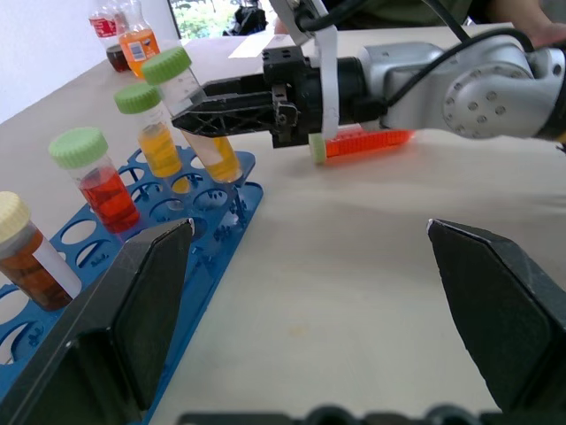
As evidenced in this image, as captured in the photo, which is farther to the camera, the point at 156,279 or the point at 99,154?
the point at 99,154

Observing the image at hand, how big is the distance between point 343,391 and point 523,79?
0.724 feet

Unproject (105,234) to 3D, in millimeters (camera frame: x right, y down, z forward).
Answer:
(-138, 16, 271)

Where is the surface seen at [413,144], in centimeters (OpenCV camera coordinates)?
(13.9, -7.3, 36.9)

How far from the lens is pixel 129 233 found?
272 millimetres

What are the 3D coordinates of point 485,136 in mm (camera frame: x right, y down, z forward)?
(144, -55, 246)

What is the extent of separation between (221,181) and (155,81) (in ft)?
0.318

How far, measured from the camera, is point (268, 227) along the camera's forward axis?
31.6cm

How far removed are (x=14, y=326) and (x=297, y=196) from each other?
23.9cm

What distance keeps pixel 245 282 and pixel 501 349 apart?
22.1 centimetres

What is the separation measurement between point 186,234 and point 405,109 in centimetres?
20.5

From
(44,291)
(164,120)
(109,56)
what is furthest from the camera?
(109,56)

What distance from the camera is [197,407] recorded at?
0.697 ft

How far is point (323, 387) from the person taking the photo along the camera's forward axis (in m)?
0.208

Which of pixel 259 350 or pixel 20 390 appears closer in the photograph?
pixel 20 390

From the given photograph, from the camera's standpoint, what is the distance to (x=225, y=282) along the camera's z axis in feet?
0.920

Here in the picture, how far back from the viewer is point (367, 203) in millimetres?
315

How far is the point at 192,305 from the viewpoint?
0.817 ft

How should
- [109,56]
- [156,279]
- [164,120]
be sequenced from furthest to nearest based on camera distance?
[109,56] > [164,120] > [156,279]

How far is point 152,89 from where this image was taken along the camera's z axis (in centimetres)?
27.3

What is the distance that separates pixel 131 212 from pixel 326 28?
196 mm

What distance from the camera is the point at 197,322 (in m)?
0.254

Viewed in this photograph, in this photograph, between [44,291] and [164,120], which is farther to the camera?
[164,120]
